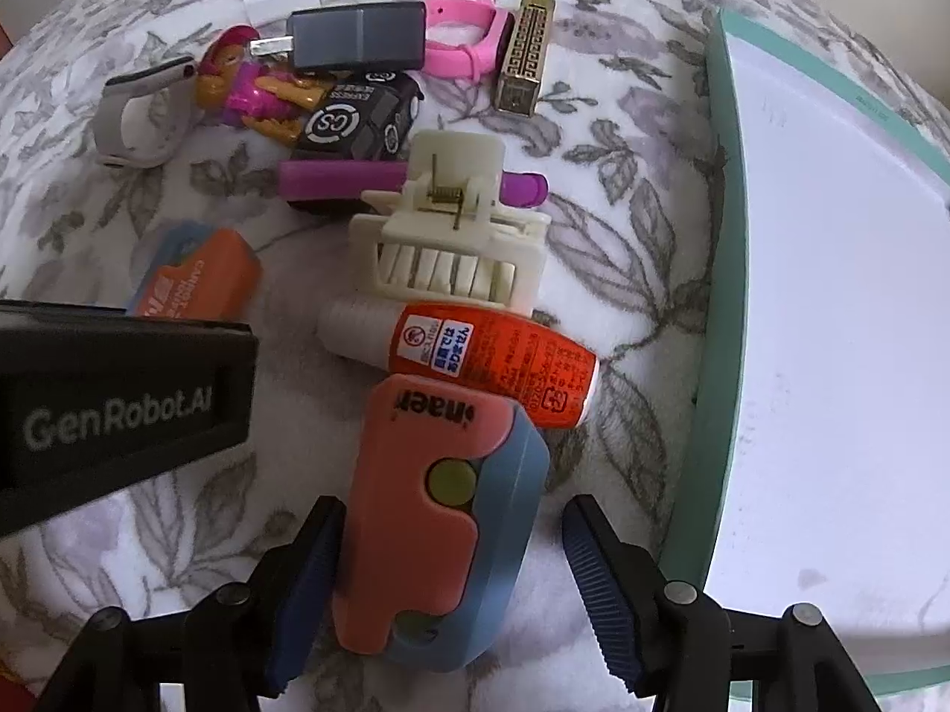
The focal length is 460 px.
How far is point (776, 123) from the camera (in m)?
0.16
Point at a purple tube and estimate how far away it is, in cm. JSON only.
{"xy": [304, 181], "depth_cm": 11.2}
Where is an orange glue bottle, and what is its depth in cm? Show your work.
Pixel: (494, 352)
Endpoints: (334, 301), (592, 394)
Span in the image = √((592 − 334)² + (394 − 301)²) = 274 px
Actual span ≈ 7.4 cm
Distance = focal length × actual span ÷ span in the image = 460 × 7.4 ÷ 274 = 12.4 cm
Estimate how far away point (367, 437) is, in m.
0.10
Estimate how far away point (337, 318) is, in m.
0.12
